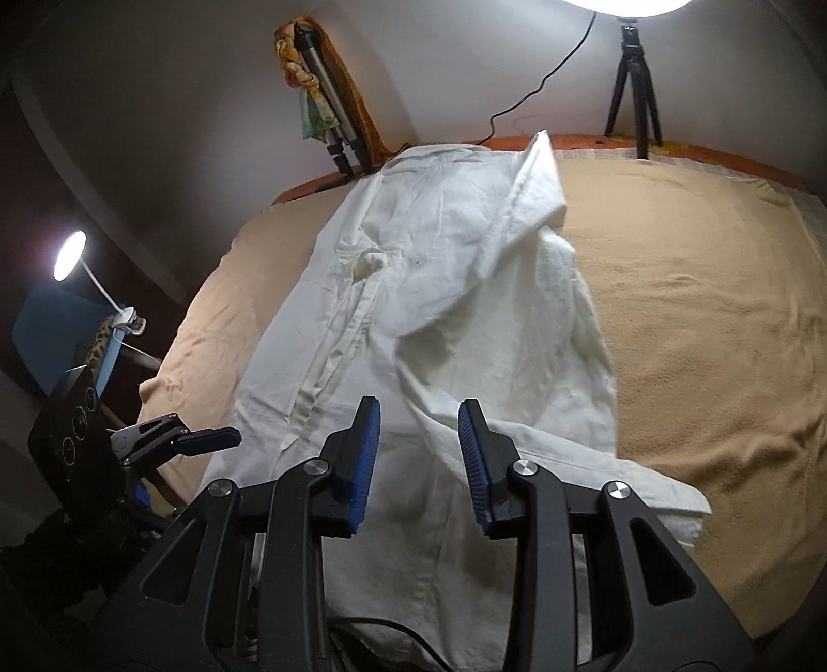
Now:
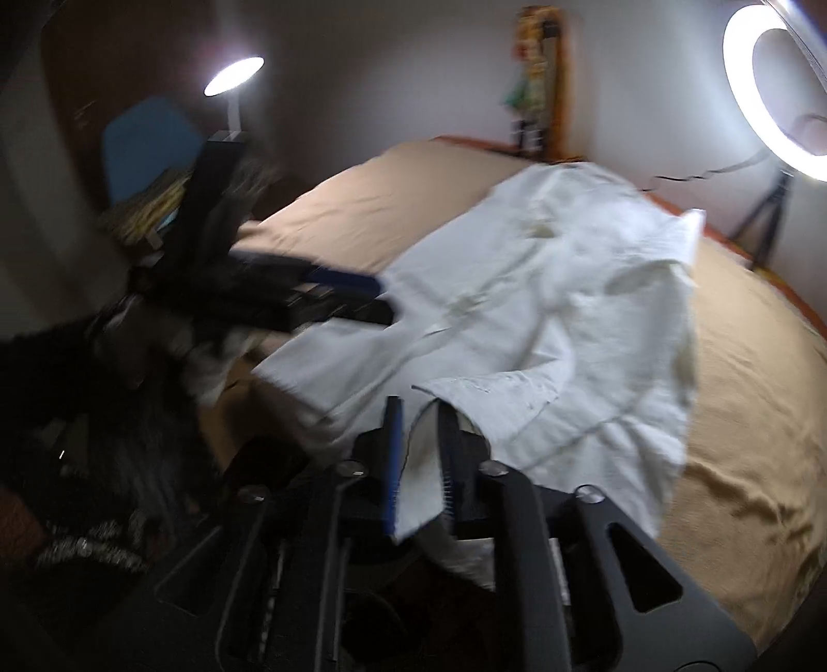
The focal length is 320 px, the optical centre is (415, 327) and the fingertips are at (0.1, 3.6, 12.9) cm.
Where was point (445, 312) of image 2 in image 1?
[291, 421]
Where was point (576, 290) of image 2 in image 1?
[423, 321]
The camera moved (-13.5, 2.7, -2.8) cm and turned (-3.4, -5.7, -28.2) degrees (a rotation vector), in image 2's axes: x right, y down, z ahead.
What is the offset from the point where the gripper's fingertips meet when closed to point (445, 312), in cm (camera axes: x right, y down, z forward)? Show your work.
In image 1: (291, 421)
Lens distortion: too large to triangulate
Depth by eye ~ 30.2 cm
Right of the camera = (x - centre x) * depth / focal length = (445 - 415) * 30.2 / 320 = 2.8 cm
Down from the camera = (y - centre y) * depth / focal length = (312 - 327) * 30.2 / 320 = -1.4 cm
Offset = (right, down, depth) - fingertips = (2.8, -1.4, 30.2) - (0.1, 3.6, 12.9) = (2.7, -5.0, 17.3) cm
Between the fingers? no
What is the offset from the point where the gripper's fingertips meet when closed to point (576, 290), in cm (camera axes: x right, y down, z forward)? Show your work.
In image 1: (423, 321)
Lens distortion: too large to triangulate
Depth by eye ~ 30.6 cm
Right of the camera ~ 17.0 cm
Down from the camera ~ -3.9 cm
Offset = (right, down, depth) - fingertips = (17.0, -3.9, 30.6) - (0.1, 3.6, 12.9) = (16.9, -7.5, 17.7) cm
Between the fingers? no
